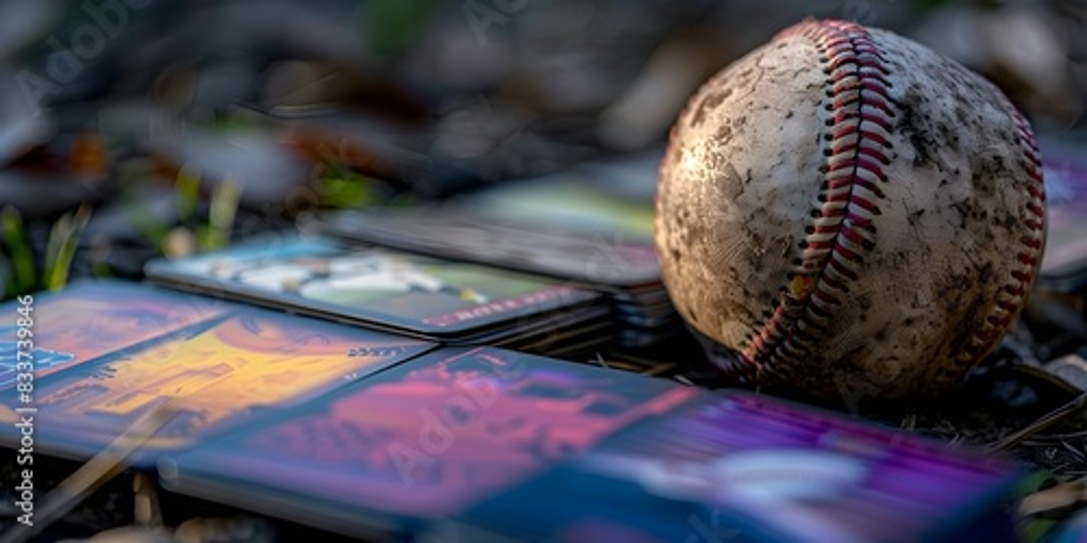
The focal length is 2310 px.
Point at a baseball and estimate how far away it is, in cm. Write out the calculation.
Position in the image: (848, 216)
Edges: (661, 172), (1040, 259)
Apparent span = √((1040 - 661)² + (259 - 172)²) = 389 px
True span ≈ 7.2 cm
Depth = focal length × true span / apparent span = 2310 × 7.2 / 389 = 42.8 cm
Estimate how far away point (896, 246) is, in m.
0.42
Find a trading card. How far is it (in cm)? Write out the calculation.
Position in the image: (427, 435)
Edges: (179, 483), (696, 392)
Apparent span = √((696 - 179)² + (483 - 392)²) = 525 px
True span ≈ 8.9 cm
Depth = focal length × true span / apparent span = 2310 × 8.9 / 525 = 39.2 cm
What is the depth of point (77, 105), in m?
0.70
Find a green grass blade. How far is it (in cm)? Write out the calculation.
Position in the image: (66, 246)
Edges: (51, 289), (81, 205)
Apparent span = √((81 - 51)² + (289 - 205)²) = 89 px
True span ≈ 2.1 cm
Depth = focal length × true span / apparent span = 2310 × 2.1 / 89 = 54.5 cm
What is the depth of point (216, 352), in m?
0.45
